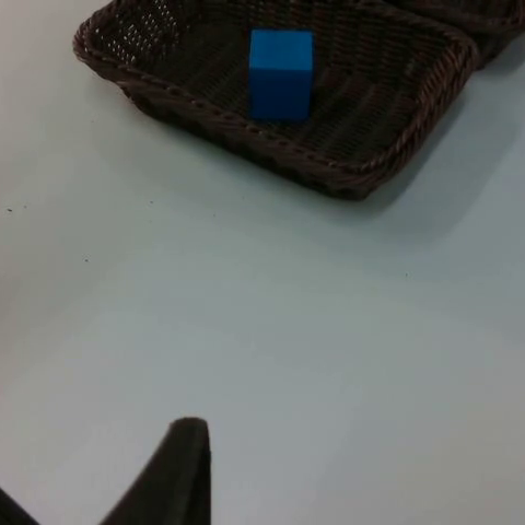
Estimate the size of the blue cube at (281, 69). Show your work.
True span: about 6.9 cm
Opposite edges: (281, 30), (281, 119)
Span in the image = 119 - 30 = 89 px
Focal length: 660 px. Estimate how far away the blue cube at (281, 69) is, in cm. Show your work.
Distance = focal length * true span / span in the image = 660 * 6.9 / 89 = 51.2 cm
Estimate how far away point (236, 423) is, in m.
0.407
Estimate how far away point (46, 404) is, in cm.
41.8
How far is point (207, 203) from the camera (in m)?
0.516
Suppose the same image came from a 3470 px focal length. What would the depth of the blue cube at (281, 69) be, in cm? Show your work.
Distance = focal length * true span / span in the image = 3470 * 6.9 / 89 = 269.0 cm
